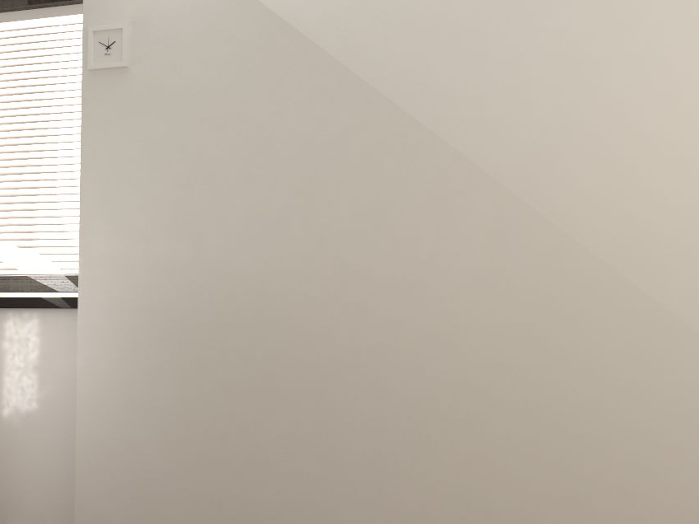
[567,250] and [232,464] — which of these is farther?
[232,464]

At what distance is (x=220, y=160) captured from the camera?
289 centimetres

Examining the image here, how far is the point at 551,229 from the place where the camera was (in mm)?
2587

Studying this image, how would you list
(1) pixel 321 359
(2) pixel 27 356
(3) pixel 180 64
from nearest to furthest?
1. (1) pixel 321 359
2. (3) pixel 180 64
3. (2) pixel 27 356

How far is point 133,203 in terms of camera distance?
9.74 feet

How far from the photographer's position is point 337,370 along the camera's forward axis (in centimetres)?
274

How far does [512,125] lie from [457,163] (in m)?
0.24

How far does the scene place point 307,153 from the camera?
2.81 m

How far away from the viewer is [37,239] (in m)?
3.40

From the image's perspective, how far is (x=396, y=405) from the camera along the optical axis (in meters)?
2.69

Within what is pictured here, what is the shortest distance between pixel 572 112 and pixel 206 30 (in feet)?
4.79

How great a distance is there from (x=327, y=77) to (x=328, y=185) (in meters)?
0.42

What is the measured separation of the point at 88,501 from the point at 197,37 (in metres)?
1.93

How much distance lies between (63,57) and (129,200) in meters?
10.4

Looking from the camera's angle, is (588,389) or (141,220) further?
(141,220)

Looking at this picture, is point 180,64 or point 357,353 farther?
point 180,64

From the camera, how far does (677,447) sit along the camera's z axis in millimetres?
2466

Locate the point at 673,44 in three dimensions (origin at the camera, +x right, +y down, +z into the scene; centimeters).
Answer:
(111, -74, 252)

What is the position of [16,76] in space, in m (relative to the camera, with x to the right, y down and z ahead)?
(-5.35, -2.99, 11.63)

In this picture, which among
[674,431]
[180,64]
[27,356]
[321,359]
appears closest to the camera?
[674,431]

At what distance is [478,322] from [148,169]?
1448 millimetres

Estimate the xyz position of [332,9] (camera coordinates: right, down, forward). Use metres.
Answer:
(-0.07, -0.97, 2.81)

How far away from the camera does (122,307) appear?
2.96 metres
